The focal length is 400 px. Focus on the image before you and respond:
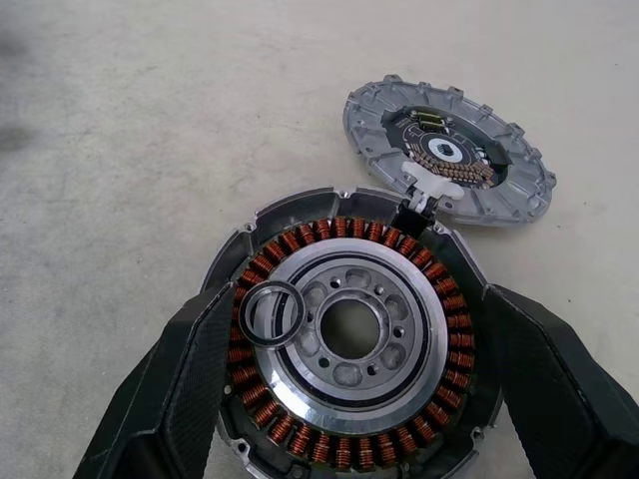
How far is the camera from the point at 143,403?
2.45 inches

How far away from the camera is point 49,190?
13.2cm

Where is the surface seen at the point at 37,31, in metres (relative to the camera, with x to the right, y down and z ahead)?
(-0.126, -0.096, 0.179)

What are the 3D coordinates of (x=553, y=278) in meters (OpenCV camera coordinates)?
(0.084, 0.014, 0.137)

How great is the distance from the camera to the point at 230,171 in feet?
0.488

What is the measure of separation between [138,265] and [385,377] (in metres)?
0.081

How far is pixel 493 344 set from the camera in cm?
10.2

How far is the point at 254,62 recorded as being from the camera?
0.185 meters

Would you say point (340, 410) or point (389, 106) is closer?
point (340, 410)

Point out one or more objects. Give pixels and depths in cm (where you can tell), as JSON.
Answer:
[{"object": "motor housing", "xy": [351, 328], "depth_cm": 10.6}, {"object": "lid", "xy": [448, 161], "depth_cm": 14.0}, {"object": "thin dark ring", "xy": [274, 311]}]

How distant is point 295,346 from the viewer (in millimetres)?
98

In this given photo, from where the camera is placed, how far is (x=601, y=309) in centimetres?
13.3

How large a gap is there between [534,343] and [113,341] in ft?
0.345

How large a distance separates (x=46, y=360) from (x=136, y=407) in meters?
0.063

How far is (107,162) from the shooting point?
141mm

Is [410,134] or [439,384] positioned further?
[410,134]

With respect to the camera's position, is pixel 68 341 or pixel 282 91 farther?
pixel 282 91

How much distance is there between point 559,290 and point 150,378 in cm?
13.2
